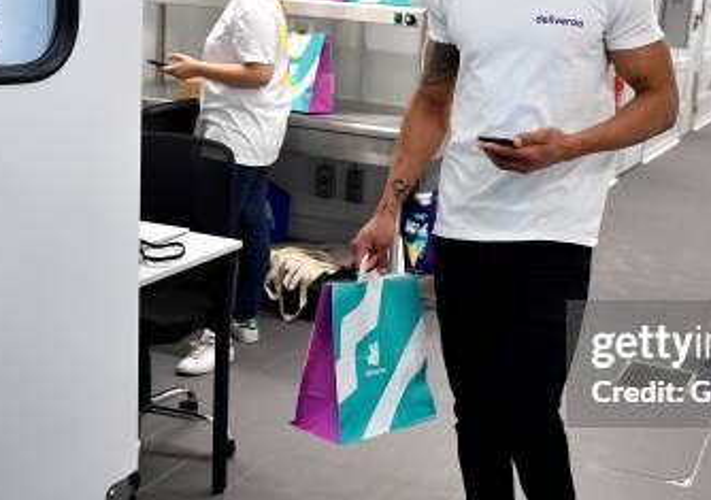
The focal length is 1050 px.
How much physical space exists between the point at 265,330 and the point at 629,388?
1432 millimetres

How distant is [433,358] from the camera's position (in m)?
4.05

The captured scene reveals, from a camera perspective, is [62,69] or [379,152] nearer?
[62,69]

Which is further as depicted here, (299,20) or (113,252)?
(299,20)

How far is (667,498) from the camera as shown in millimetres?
2953

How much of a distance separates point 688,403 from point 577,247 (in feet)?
6.09

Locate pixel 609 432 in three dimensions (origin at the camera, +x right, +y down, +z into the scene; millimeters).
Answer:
(831, 599, 3394)

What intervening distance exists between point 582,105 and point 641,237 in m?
4.37

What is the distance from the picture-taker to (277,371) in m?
3.80

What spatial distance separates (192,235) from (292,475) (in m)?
0.75

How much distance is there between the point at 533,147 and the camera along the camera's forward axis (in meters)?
1.89

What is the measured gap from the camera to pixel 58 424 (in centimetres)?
202

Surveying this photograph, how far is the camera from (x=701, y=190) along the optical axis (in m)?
7.88

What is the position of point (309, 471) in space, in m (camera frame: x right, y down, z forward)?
(-0.13, 0.63, 3.06)

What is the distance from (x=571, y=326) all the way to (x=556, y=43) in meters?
0.57

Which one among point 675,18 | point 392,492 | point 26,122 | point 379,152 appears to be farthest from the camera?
point 675,18

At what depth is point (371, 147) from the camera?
4491 mm

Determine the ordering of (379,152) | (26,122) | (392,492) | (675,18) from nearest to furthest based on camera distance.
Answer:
1. (26,122)
2. (392,492)
3. (379,152)
4. (675,18)

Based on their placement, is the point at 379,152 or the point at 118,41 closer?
the point at 118,41

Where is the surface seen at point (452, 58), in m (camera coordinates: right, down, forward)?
(0.21, -0.41, 2.24)

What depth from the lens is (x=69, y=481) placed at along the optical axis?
208 centimetres

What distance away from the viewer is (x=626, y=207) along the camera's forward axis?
7063 millimetres

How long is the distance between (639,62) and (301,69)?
9.46ft
